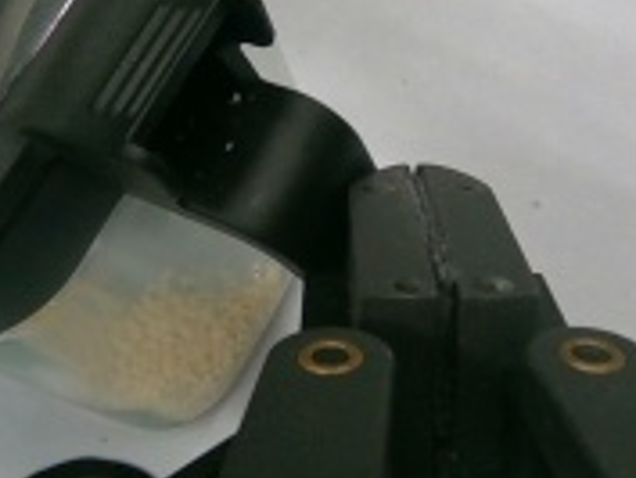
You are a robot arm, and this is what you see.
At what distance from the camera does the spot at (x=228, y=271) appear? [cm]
15.8 cm
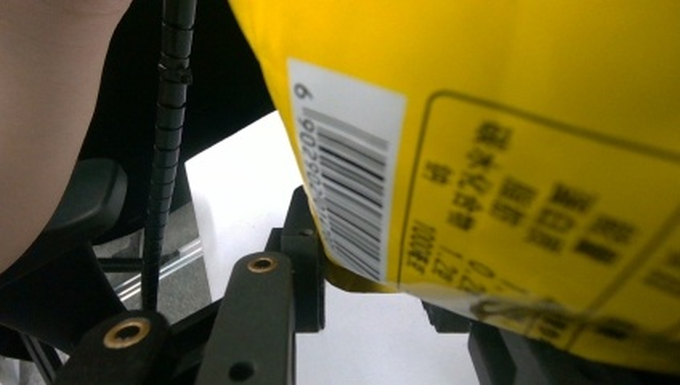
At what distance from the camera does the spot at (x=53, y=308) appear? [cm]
28.0 cm
